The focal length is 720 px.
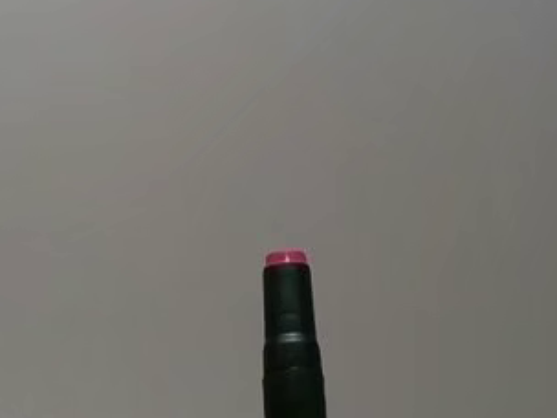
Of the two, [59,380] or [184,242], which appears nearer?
[184,242]

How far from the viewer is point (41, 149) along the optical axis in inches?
21.09

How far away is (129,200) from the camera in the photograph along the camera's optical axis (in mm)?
503

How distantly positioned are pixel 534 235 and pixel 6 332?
40.6 centimetres

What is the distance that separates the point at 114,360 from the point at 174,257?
0.097 meters

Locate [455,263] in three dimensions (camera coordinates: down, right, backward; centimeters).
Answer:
(3.1, 10.0, -40.5)

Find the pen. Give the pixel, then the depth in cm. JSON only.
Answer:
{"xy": [290, 371], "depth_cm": 16.2}

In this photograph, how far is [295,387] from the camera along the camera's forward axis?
0.160 metres

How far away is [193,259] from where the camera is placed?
19.04 inches

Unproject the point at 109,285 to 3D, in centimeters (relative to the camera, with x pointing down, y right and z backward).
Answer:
(5.5, -12.2, -51.8)

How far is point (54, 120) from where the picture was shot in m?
0.528

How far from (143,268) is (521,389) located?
260 millimetres

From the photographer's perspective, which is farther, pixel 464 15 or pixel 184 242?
pixel 184 242

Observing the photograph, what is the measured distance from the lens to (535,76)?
380mm

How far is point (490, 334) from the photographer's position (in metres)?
0.399

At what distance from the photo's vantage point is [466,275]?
0.403m

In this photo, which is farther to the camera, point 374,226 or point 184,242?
point 184,242

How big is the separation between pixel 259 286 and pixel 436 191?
0.130m
